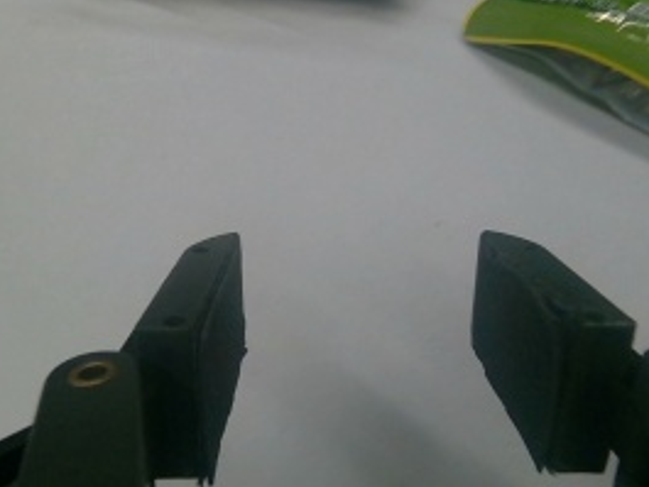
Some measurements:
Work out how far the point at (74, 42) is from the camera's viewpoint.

Around 24.5 cm.

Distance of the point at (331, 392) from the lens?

Around 13.9 cm.

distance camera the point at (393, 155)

Around 18.6 cm.

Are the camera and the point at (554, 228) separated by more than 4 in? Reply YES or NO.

YES.

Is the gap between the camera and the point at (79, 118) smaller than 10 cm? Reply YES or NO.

NO.

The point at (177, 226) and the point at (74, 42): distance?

Around 13.2 cm.

